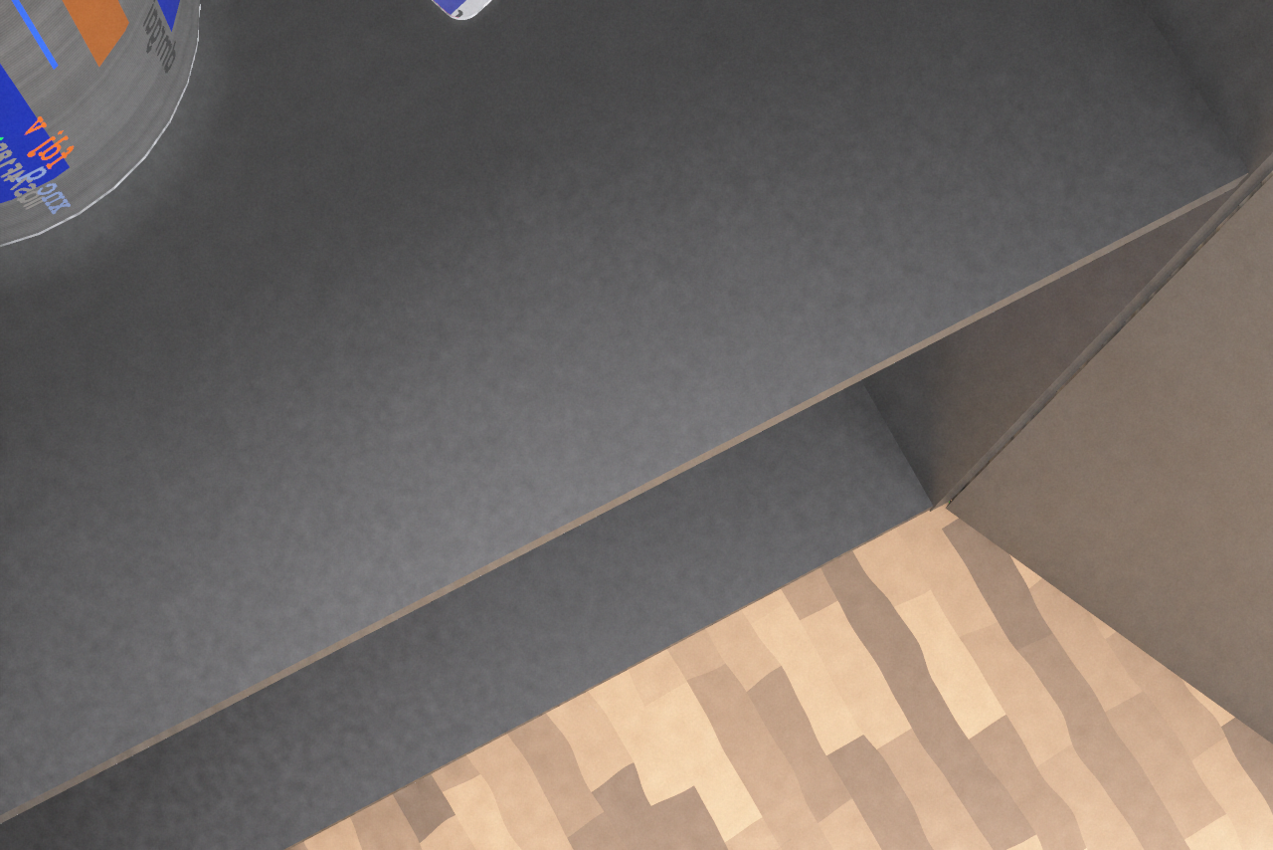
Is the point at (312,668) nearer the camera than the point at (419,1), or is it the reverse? the point at (419,1)
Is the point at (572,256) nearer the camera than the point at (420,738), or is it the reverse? the point at (572,256)
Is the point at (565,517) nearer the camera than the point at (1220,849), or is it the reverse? the point at (565,517)
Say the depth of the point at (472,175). approx. 293 millimetres
